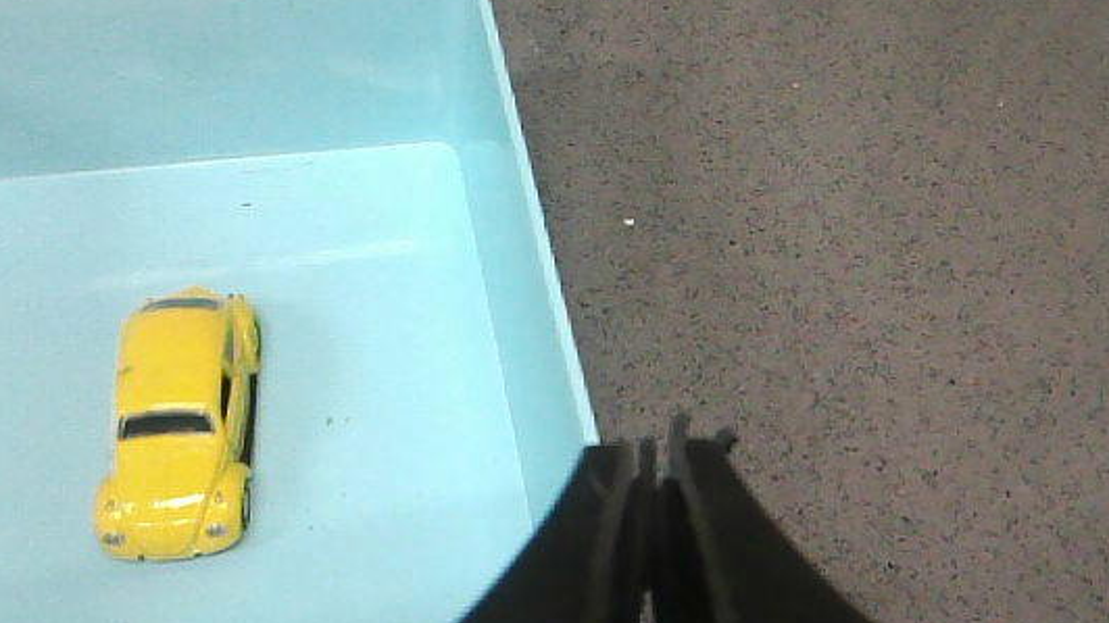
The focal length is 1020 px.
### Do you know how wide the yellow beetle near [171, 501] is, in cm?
4.8 cm

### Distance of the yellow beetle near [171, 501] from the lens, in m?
0.343 m

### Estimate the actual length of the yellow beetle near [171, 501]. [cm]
9.6 cm

